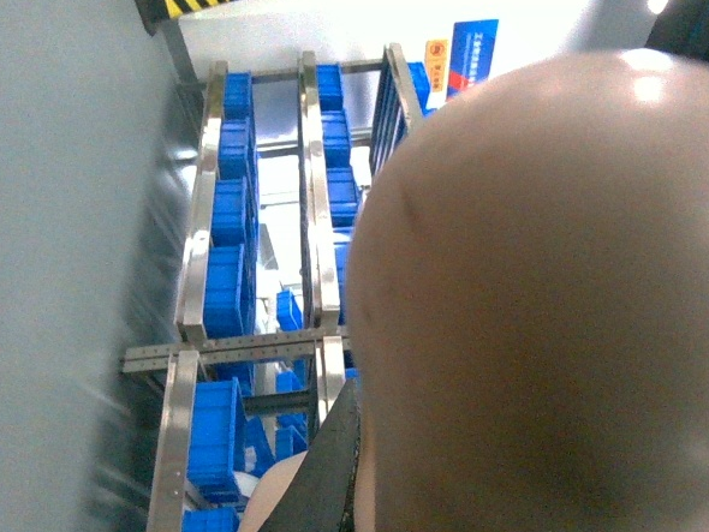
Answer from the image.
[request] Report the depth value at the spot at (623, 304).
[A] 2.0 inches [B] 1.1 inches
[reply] A
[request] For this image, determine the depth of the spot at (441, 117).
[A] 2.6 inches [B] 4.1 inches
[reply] A
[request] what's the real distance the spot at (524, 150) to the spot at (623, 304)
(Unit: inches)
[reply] 0.8 inches.
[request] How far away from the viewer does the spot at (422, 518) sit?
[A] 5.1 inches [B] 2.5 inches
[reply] B
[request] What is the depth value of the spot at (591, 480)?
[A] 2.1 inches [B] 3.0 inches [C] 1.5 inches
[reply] A
